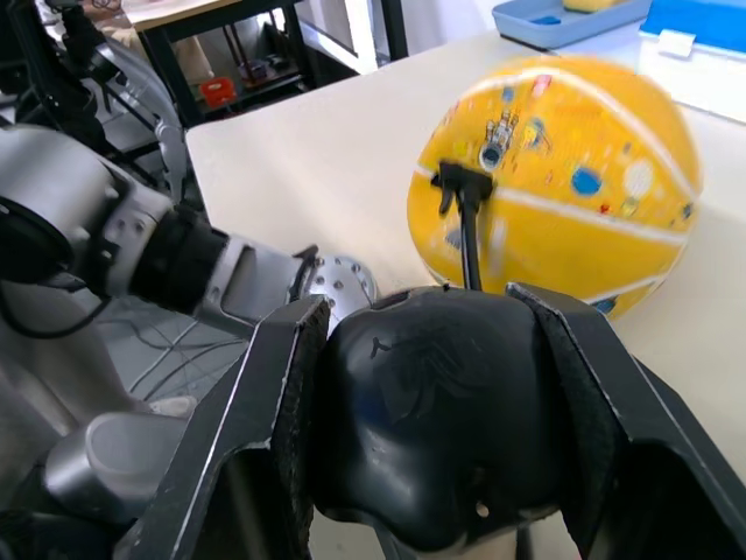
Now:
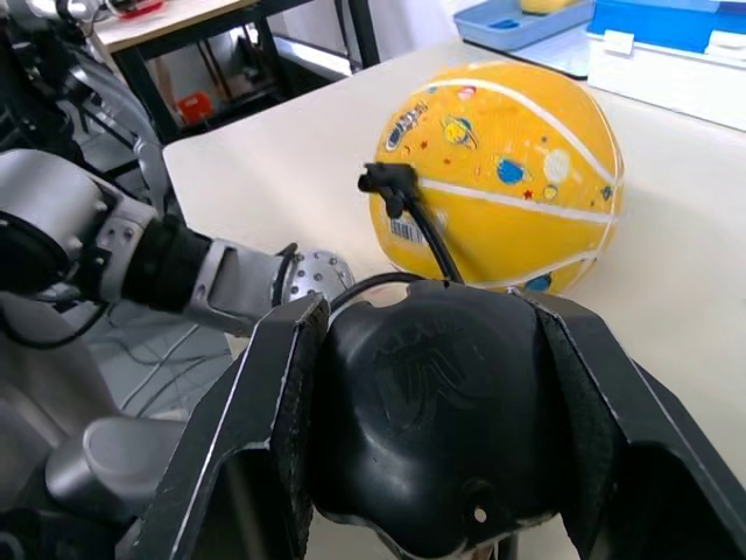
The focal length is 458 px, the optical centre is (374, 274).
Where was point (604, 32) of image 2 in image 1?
[660, 32]
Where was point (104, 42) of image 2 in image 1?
[131, 21]
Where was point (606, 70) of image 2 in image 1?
[659, 73]
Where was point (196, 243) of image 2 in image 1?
[212, 240]
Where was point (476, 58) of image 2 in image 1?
[515, 54]
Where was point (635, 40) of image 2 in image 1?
[696, 42]
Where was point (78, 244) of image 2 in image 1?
[85, 235]
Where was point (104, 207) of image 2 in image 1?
[115, 194]
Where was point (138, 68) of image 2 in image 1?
[163, 49]
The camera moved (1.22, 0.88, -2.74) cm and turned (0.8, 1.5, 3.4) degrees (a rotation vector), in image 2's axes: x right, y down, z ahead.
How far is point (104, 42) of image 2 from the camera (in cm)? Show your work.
Same point in image 1: (131, 21)
Lens distortion: small
With the camera's turn undone = (131, 21) rotated by (-0.8, -1.5, -3.4) degrees = (103, 41)
Disparity in x = 103 - 104 = -1 px, too small to triangulate
Depth by eye ~ 117.5 cm
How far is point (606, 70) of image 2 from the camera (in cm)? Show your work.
Same point in image 1: (659, 73)
Lens distortion: small
With the camera's turn undone = (659, 73) rotated by (-0.8, -1.5, -3.4) degrees = (629, 68)
Disparity in x = 629 - 606 = 23 px
Pixels from centre = 629 - 374 = 255 px
Depth = (focal length * move right - pixels from centre * move ahead) / disparity = (458 * 1.22 - 255 * (-2.74)) / 23 = (558.76 - (-698.7)) / 23 = 1257.46 / 23 = 54.7 cm
